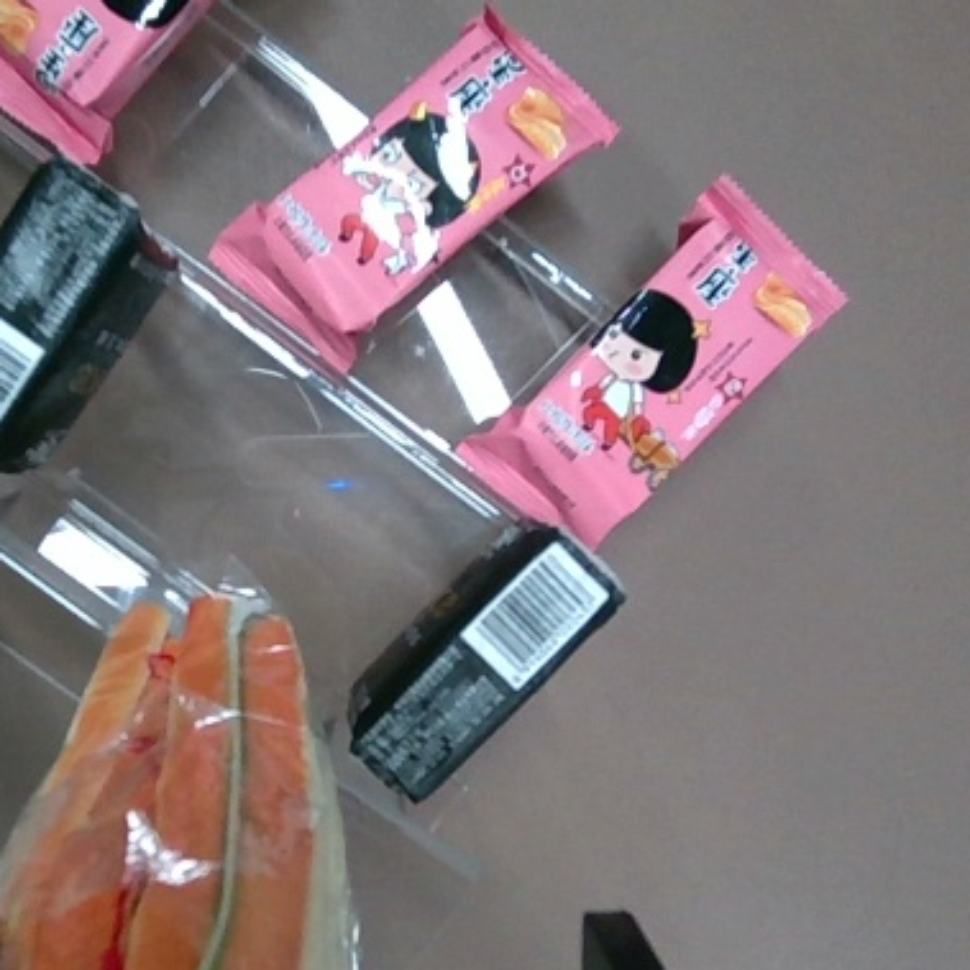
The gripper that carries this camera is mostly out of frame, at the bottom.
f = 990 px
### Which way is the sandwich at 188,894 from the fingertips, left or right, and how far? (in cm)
left 1.7 cm

